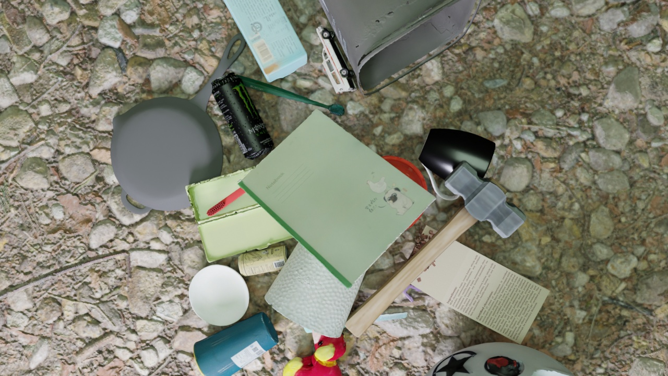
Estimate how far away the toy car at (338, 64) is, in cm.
78.3
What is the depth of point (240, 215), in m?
0.779
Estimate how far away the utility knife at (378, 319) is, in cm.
80.7
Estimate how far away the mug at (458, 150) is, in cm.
76.4
